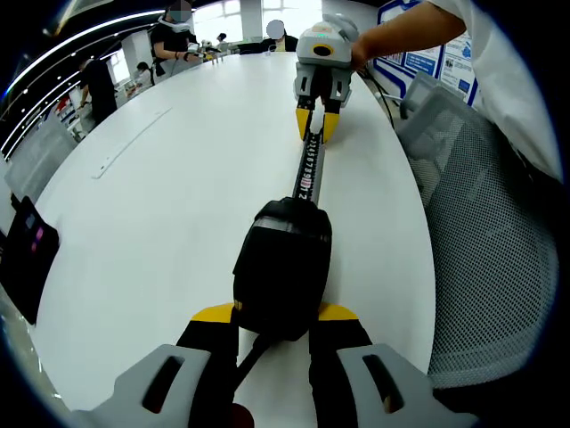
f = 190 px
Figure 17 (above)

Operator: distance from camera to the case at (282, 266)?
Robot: Approx. 8.4 cm
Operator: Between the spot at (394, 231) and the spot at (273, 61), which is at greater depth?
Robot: The spot at (273, 61)
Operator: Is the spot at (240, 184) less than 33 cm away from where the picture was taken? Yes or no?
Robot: Yes
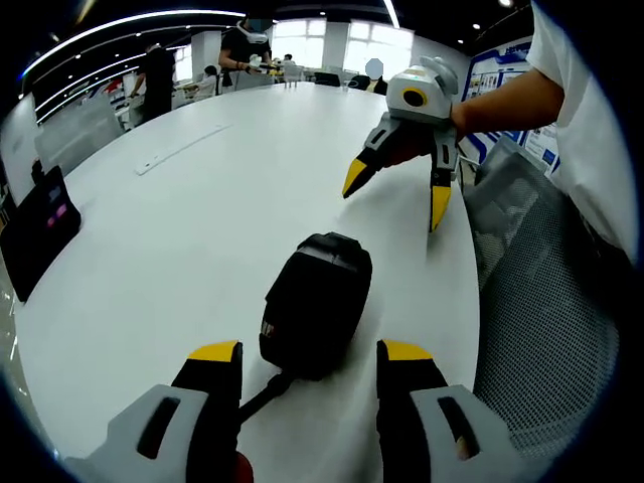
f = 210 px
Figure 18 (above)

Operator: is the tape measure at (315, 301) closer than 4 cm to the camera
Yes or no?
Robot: No
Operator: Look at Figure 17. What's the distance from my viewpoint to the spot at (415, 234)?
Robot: Approx. 19.3 cm
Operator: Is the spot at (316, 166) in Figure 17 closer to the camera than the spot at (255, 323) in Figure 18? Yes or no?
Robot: No
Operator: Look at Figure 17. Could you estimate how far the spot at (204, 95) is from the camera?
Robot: Approx. 45.4 cm
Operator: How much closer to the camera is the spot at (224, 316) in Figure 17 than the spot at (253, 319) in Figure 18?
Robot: 7.5 cm
